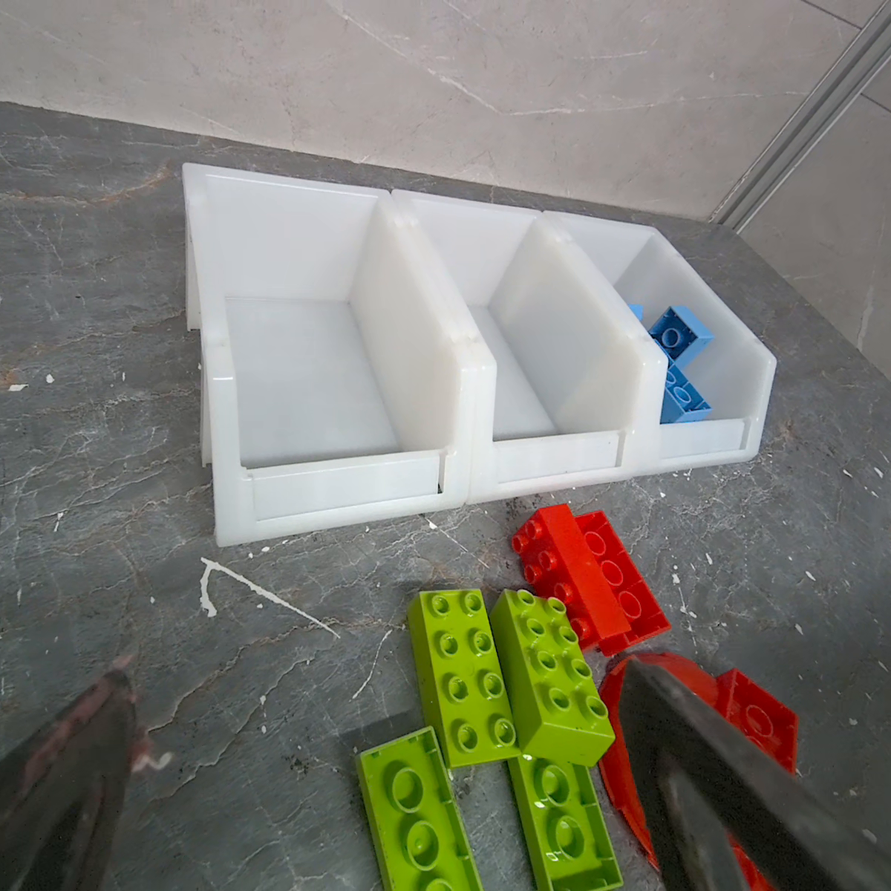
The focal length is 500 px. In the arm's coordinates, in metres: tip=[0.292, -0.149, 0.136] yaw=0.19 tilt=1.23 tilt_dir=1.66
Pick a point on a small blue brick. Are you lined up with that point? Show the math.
Small blue brick: at (679, 332)
Where the gripper would land if lowered vertically: (289, 811)
Offset right in the image: about 0.242 m
Offset up in the image: about 0.259 m
Image right, in the arm's axes = (cos(yaw), sin(yaw)) = (cos(0.19), sin(0.19)) = (0.982, 0.189)
Image up, in the arm's axes = (-sin(yaw), cos(yaw)) = (-0.189, 0.982)
Move = offset right * image right + offset up * image up = 0.242 * (0.982, 0.189) + 0.259 * (-0.189, 0.982) = (0.189, 0.300) m
Goal = tip + move = (0.292, -0.149) + (0.189, 0.300) = (0.481, 0.151) m
Length of the move = sqrt(0.189^2 + 0.300^2) = 0.355 m
Lined up (within 0.02 m)? 0.355 >= 0.02, so no
